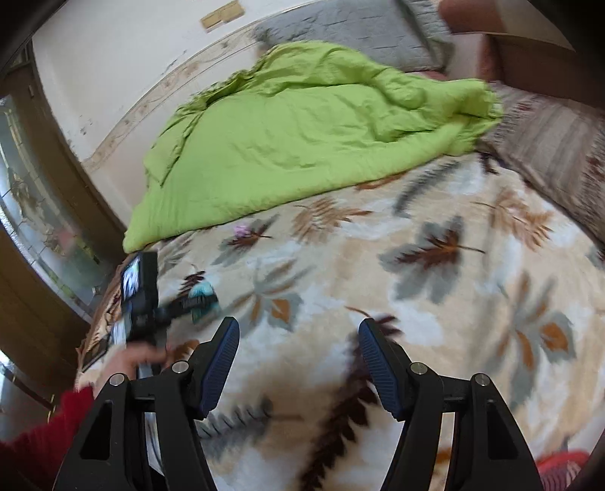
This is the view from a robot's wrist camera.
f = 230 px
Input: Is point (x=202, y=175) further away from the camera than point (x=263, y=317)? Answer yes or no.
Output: yes
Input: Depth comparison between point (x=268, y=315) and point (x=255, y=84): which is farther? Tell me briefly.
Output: Point (x=255, y=84) is further away.
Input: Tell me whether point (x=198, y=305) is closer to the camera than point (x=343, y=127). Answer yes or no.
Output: yes
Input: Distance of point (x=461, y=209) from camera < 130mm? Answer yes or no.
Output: no
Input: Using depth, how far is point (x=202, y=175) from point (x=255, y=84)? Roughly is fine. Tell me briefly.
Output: Roughly 408mm.
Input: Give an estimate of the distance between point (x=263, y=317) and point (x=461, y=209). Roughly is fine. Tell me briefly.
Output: Just about 355mm.
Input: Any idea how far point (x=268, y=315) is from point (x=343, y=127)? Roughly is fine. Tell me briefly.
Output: Around 490mm, point to point.
